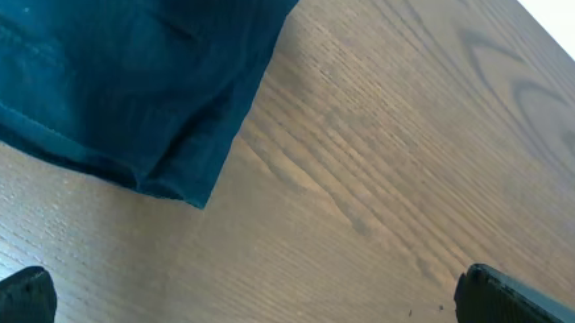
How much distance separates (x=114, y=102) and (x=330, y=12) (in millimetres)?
225

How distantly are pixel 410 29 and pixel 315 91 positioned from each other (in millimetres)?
138

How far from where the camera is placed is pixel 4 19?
221mm

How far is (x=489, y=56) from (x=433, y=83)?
100mm

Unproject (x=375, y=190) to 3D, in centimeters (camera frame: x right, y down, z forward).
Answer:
(7.9, 2.6, 40.1)

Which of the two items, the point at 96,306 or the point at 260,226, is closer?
the point at 96,306

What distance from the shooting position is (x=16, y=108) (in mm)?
223

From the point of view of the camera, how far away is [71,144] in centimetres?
24.1

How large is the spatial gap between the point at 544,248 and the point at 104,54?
50.9 centimetres

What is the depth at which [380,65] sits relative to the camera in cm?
41.5

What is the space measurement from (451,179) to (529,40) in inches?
8.85

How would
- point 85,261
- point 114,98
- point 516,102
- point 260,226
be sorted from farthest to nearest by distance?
point 516,102 > point 260,226 > point 85,261 > point 114,98

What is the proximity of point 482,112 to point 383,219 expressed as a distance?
0.595ft

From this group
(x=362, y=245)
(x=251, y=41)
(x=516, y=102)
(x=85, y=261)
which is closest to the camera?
(x=85, y=261)

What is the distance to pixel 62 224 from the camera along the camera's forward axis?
27.1 cm

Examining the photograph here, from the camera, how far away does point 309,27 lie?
37.8 cm

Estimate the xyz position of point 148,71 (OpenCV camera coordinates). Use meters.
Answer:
(-0.087, -0.056, 0.260)

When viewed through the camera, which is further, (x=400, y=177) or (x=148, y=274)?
(x=400, y=177)

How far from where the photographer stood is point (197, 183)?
11.87 inches

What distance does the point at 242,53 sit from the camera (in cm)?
29.8

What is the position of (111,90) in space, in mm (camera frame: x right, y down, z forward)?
(-106, -43, 249)

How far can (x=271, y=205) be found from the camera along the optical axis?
34.8cm

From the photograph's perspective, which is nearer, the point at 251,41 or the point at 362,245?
the point at 251,41
